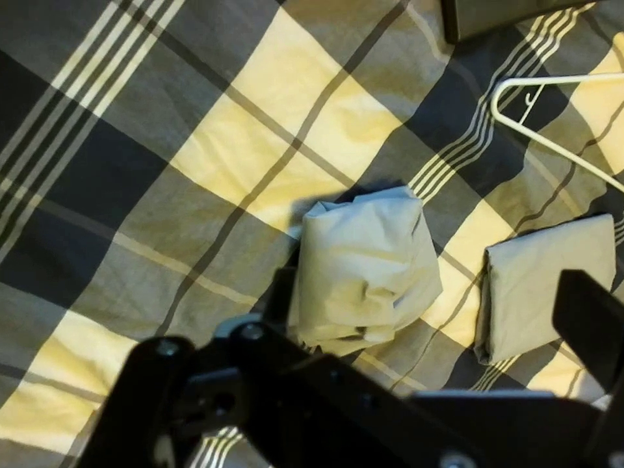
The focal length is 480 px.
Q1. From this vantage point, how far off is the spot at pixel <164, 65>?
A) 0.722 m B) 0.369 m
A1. B)

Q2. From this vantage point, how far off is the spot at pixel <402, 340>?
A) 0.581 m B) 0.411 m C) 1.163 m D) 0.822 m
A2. A)

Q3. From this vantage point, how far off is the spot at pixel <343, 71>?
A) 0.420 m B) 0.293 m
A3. A)

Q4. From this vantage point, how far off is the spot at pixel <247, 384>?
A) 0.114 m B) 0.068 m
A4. A)

